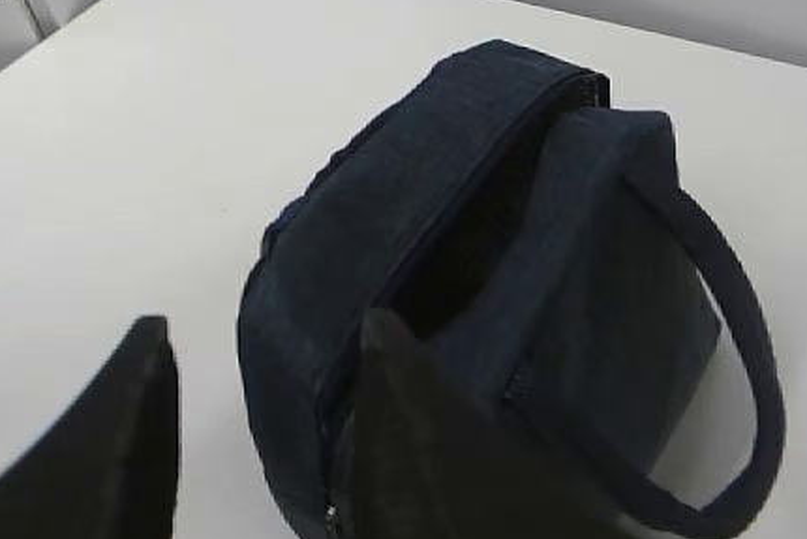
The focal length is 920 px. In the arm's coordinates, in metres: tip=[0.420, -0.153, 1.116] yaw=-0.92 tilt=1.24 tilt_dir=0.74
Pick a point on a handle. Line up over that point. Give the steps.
Handle: pixel (654, 508)
Spot straight below the gripper: below the image
Offset right in the image: about 0.083 m
Offset up in the image: about 0.080 m
Image right, in the arm's axes = (cos(yaw), sin(yaw)) = (cos(-0.92), sin(-0.92)) = (0.606, -0.796)
Image up, in the arm's axes = (-sin(yaw), cos(yaw)) = (0.796, 0.606)
Move = offset right * image right + offset up * image up = 0.083 * (0.606, -0.796) + 0.080 * (0.796, 0.606) = (0.114, -0.018) m
Goal = tip + move = (0.420, -0.153) + (0.114, -0.018) = (0.534, -0.171) m
Length of the move = sqrt(0.114^2 + (-0.018)^2) = 0.115 m
Lined up before the move (within 0.02 m)? 0.115 >= 0.02, so no
